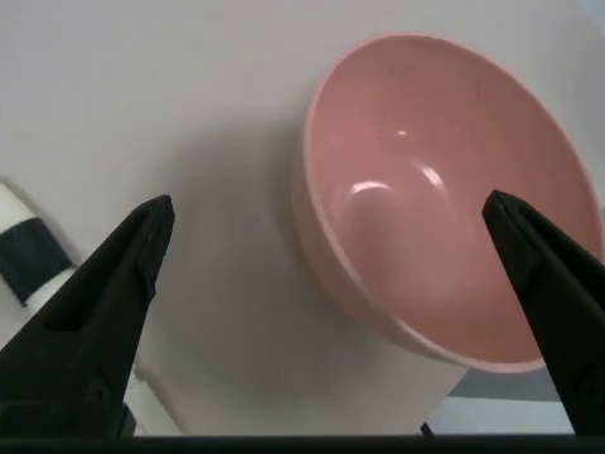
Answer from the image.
- How far into the scene is the surface at x=126, y=149, counting from the camera? Report lengths in cm.
- That's 20.3 cm.
- How far is the surface at x=126, y=149 to the surface at x=354, y=115? Report lengths in cm.
- Close to 11.5 cm.
- If I'm looking through this camera, how far away is the surface at x=222, y=247? Report lengths in cm.
- 20.2 cm or so.
- The surface at x=222, y=247 and the surface at x=23, y=158: distance? Report lengths in cm.
- It comes to 9.7 cm.
- What's the depth to the surface at x=354, y=115? Report lengths in cm.
- It's roughly 21.0 cm from the lens.
- Is the surface at x=206, y=294 nearer the camera than the surface at x=359, y=177 is? (Y/N)
- Y
- The surface at x=23, y=158 is how far from the camera? Report lengths in cm.
- 18.6 cm.
- Please give distance of the surface at x=206, y=294 from the surface at x=359, y=177. Report lengths in cm.
- About 10.2 cm.
